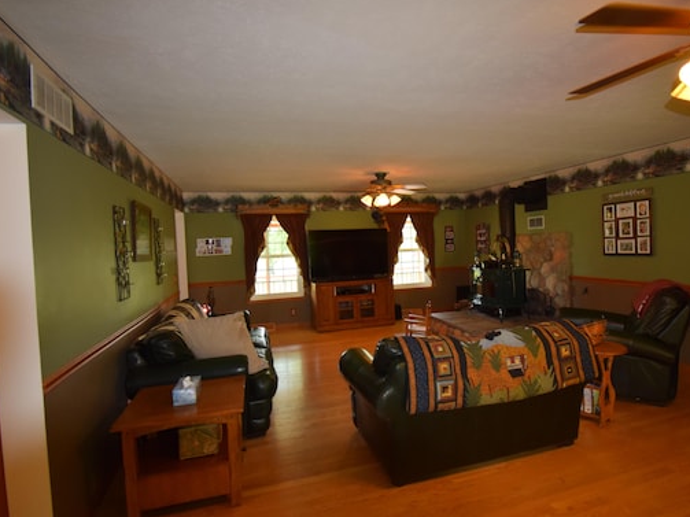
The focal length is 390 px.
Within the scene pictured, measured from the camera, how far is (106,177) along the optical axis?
3006 mm

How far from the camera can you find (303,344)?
5.89 metres

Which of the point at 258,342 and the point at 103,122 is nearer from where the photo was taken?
the point at 103,122

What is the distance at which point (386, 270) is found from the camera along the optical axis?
717 centimetres

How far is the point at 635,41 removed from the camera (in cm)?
195

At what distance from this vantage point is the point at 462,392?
2316mm

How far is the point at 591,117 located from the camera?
325 centimetres

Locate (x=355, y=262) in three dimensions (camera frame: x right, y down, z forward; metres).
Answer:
(0.22, 0.07, 7.03)

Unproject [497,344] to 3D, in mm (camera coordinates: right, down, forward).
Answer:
(971, 547, 2410)

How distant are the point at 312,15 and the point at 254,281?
562 cm

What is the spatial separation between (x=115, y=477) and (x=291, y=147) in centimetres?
305

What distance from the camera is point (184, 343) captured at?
3.24 metres

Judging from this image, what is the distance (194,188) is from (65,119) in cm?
422

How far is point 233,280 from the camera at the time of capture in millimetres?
6980

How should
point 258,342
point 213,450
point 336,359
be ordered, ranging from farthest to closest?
point 336,359 > point 258,342 > point 213,450

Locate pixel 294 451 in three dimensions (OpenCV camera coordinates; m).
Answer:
(-0.37, 1.43, 2.90)

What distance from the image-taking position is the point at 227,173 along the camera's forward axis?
5.25 m

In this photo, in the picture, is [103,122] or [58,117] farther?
[103,122]

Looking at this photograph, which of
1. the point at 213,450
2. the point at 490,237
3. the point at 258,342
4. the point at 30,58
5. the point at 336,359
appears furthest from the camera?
the point at 490,237

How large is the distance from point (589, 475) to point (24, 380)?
317cm

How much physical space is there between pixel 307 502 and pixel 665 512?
6.57 ft

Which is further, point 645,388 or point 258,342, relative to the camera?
point 258,342

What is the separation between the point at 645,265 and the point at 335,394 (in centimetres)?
404
